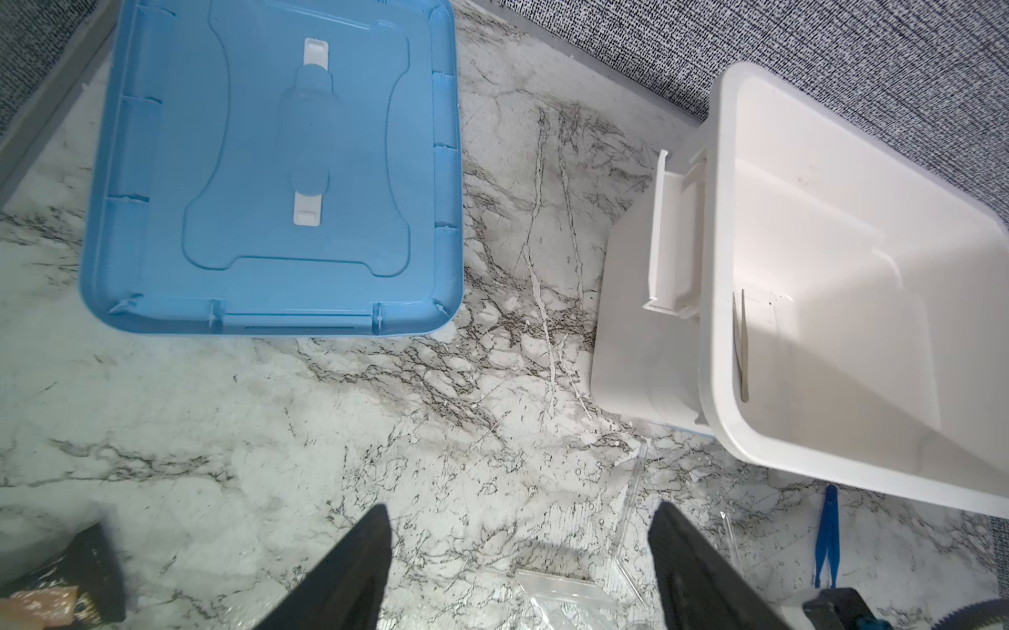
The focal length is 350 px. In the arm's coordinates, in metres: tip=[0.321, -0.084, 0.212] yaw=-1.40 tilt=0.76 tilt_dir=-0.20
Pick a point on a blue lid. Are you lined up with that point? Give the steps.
Blue lid: at (273, 163)
Going straight down, the gripper lands at: (431, 450)
Gap right in the image ~ -0.135 m
Gap up in the image ~ 0.210 m
Image right, in the arm's axes = (cos(yaw), sin(yaw)) = (cos(-1.40), sin(-1.40)) = (0.170, -0.985)
Image up, in the arm's axes = (-sin(yaw), cos(yaw)) = (0.985, 0.170)
Move = gap right * image right + gap up * image up = -0.135 * (0.170, -0.985) + 0.210 * (0.985, 0.170) = (0.184, 0.169) m
New position = tip + move = (0.321, -0.084) + (0.184, 0.169) = (0.505, 0.085) m
Distance to move = sqrt(0.184**2 + 0.169**2) = 0.250 m
Lined up (within 0.02 m)? 0.250 >= 0.02, so no
